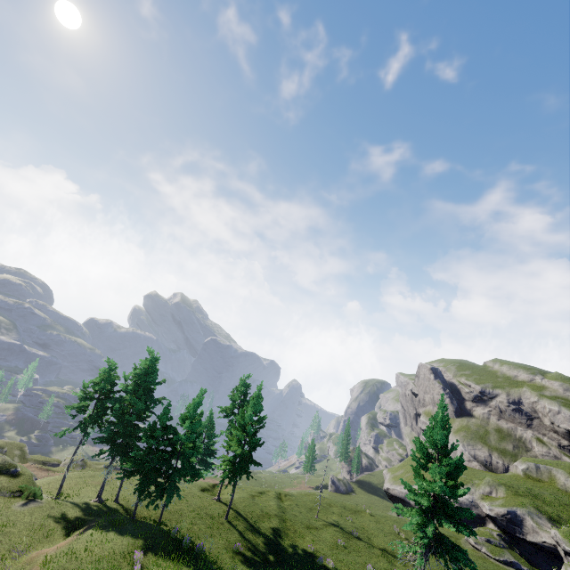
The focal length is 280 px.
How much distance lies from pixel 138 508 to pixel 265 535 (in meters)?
12.3

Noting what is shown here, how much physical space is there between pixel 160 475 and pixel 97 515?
571 centimetres

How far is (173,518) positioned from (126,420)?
10.1 metres

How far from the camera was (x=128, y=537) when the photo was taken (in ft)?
63.0

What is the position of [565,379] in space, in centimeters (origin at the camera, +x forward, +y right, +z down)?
(6075, 5990, 2022)

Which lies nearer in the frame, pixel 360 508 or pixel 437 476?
pixel 437 476

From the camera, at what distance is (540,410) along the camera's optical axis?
56062 millimetres

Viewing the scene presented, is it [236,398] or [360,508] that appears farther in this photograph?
[360,508]

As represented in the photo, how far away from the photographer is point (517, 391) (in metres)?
60.7

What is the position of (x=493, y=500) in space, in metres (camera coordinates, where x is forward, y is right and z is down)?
(40.22, 29.47, 30.48)

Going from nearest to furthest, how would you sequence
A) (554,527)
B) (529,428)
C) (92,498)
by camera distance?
(92,498), (554,527), (529,428)

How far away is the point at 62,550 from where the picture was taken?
16.7 meters

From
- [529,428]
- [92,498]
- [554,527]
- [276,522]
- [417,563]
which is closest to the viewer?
[417,563]

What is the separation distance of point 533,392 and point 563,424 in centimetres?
767

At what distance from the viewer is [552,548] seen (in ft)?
112

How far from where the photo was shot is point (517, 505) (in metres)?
38.1

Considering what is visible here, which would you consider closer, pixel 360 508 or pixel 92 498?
pixel 92 498

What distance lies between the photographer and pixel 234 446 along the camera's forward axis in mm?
28812

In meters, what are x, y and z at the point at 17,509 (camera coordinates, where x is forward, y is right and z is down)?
(21.81, -20.48, 17.21)

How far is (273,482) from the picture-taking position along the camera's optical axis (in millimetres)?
74875

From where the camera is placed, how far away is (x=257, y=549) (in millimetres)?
25984

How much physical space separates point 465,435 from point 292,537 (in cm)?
4713

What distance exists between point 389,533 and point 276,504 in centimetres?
1383
